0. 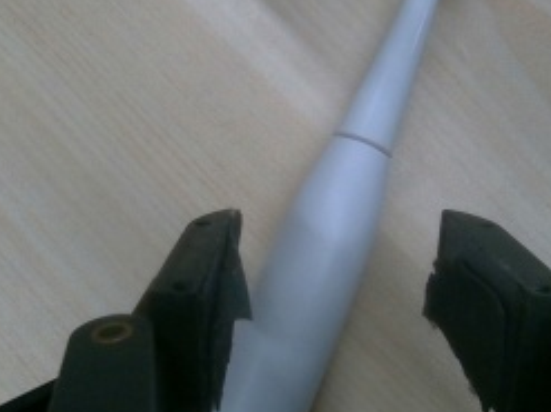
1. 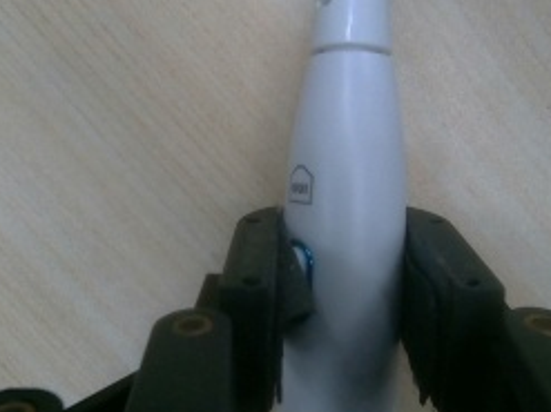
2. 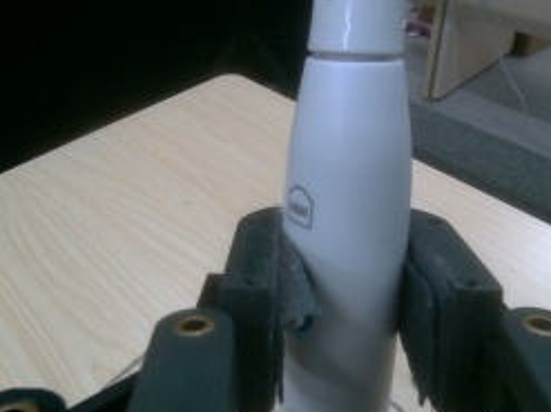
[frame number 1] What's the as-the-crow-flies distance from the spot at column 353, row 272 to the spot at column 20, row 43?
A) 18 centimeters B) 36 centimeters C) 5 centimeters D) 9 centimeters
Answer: D
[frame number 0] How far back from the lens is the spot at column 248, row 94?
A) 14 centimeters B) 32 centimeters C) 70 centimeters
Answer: A
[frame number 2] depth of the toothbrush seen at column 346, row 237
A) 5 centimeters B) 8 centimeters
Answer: B
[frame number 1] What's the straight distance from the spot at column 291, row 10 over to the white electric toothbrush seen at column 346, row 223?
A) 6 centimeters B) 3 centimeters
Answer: A
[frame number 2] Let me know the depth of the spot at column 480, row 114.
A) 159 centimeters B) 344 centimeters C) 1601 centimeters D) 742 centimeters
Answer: A
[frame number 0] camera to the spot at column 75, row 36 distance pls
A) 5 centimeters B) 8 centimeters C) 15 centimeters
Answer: C
